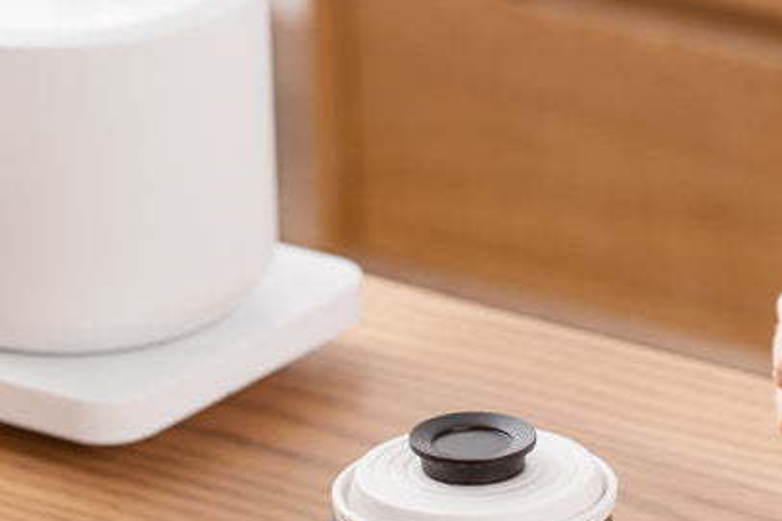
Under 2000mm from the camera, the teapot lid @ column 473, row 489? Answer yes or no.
yes
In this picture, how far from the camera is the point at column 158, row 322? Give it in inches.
approx. 55.1in
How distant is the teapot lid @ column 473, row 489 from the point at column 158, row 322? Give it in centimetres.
approx. 37.6cm
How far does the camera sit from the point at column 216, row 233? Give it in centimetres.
approx. 139.5cm
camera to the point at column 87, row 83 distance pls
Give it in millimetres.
approx. 1328mm
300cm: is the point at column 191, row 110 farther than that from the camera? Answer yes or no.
no
